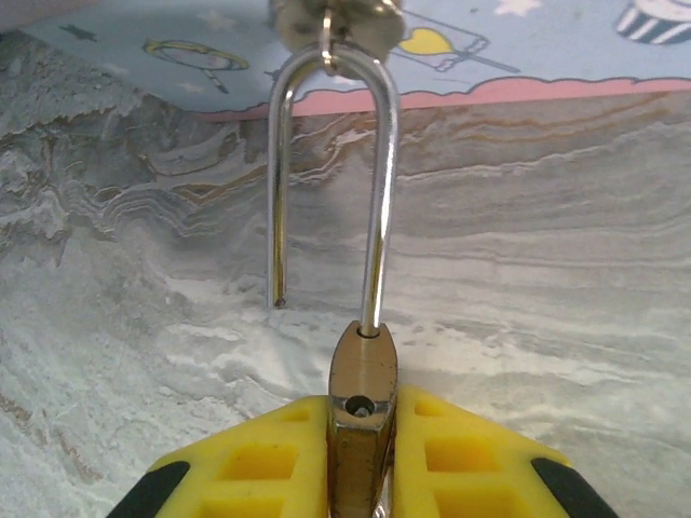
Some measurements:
point 420,191 farther than the brass padlock at pixel 364,405 by (centimeters) ... 3
the pastel cartoon tin at pixel 518,55 depth estimate (centimeters) ... 8
point 114,316 depth (centimeters) ... 16
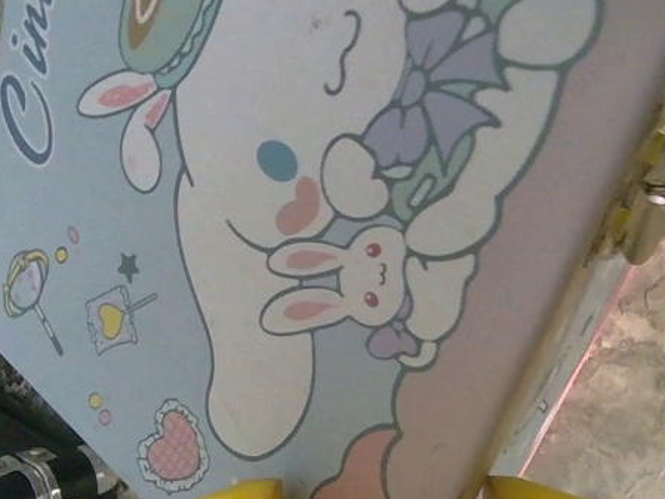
point 129,385 farther than the tin at pixel 338,159 by (centimeters) ... 3
point 409,151 depth estimate (centimeters) ... 8
point 342,339 depth (centimeters) ... 8
